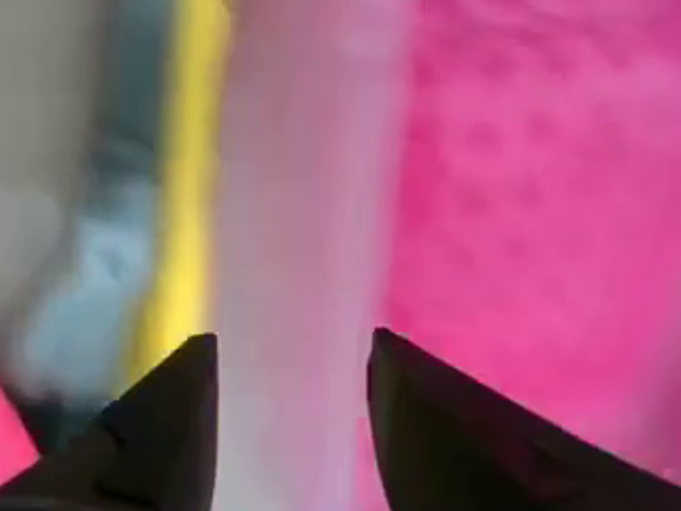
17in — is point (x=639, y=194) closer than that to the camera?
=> yes
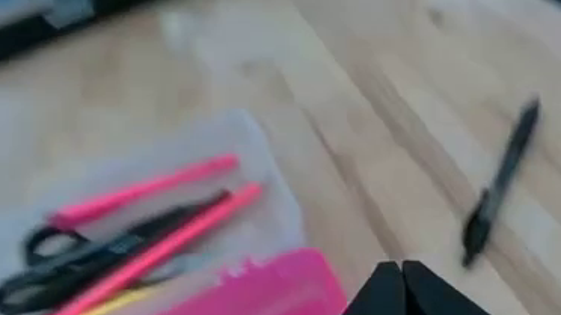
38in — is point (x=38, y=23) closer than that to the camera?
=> yes
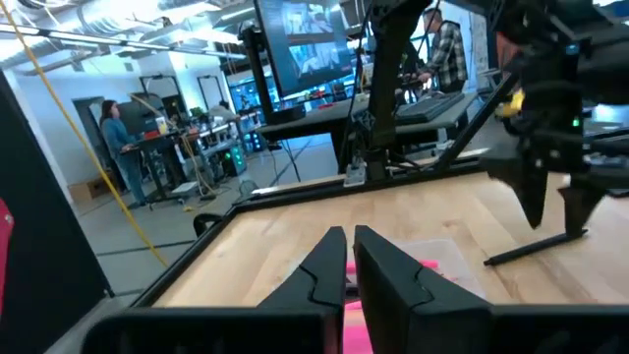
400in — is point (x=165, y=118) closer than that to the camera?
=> yes
